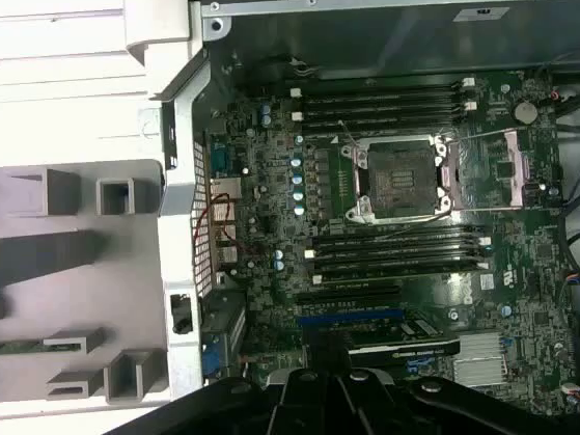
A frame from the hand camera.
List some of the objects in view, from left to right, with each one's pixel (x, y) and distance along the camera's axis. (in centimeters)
green computer motherboard: [407, 220]; 35.8 cm
silver heatsink: [480, 361]; 34.9 cm

